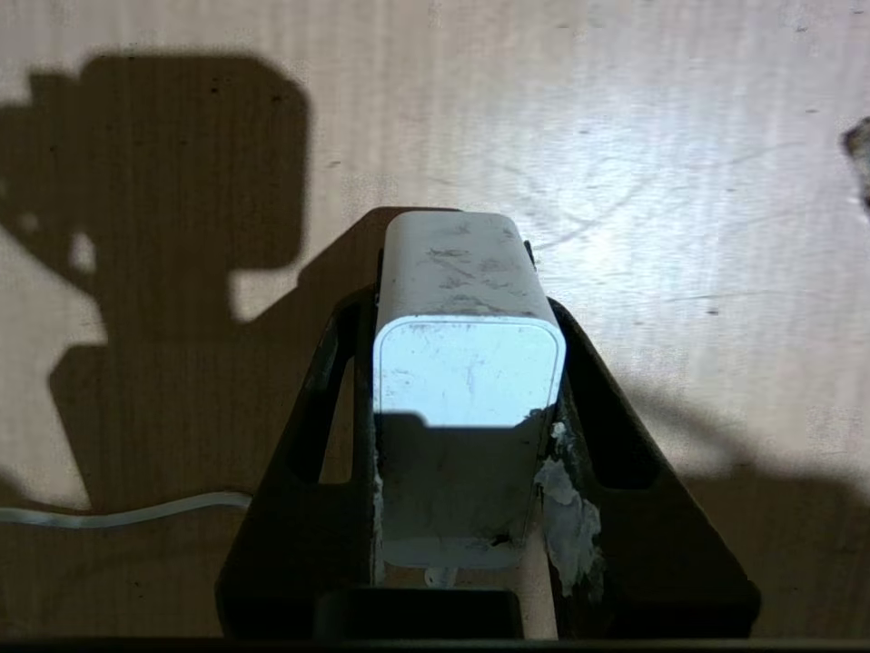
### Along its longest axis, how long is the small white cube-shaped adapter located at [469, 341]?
68 mm

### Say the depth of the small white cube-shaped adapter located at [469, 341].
91 mm

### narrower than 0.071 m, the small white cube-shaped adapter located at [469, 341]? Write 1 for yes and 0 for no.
1

